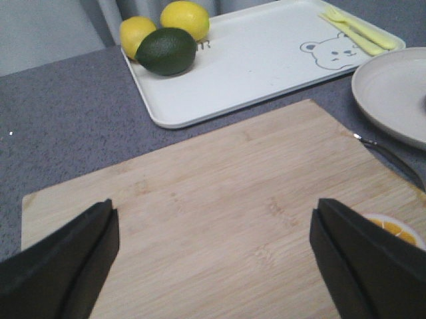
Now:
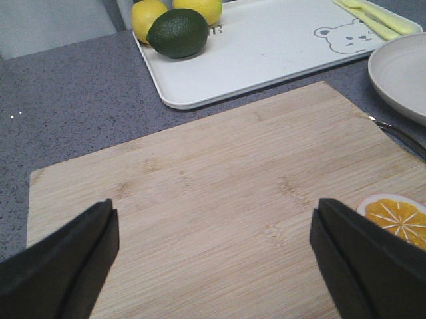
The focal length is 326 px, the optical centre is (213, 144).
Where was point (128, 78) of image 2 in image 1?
[119, 96]
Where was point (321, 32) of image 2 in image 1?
[307, 47]
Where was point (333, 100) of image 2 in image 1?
[319, 118]
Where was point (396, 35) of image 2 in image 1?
[380, 50]
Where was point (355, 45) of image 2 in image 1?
[340, 60]
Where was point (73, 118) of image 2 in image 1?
[64, 138]
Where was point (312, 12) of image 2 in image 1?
[298, 27]
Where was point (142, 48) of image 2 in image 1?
[131, 65]
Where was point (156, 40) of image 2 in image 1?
[144, 59]
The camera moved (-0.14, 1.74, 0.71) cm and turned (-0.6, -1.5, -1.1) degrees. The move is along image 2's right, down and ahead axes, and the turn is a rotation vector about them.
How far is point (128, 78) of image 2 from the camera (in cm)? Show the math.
Match in image 1: (119, 96)
Lens distortion: small
Corrected for the turn = (119, 96) rotated by (0.6, 1.5, 1.1) degrees = (129, 91)
Disparity in y = 91 − 78 = 13 px
Pixels from centre = 91 − 144 = -53 px
Depth = (focal length × move down − pixels from centre × move ahead) / disparity = (326 × 1.74 − (-53) × 0.71) / 13 = (567.24 − (-37.63)) / 13 = 604.87 / 13 = 46.5 cm
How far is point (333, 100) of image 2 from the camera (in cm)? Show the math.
Match in image 1: (319, 118)
Lens distortion: small
Corrected for the turn = (319, 118) rotated by (0.6, 1.5, 1.1) degrees = (329, 116)
Disparity in y = 116 − 100 = 16 px
Pixels from centre = 116 − 144 = -28 px
Depth = (focal length × move down − pixels from centre × move ahead) / disparity = (326 × 1.74 − (-28) × 0.71) / 16 = (567.24 − (-19.88)) / 16 = 587.12 / 16 = 36.7 cm
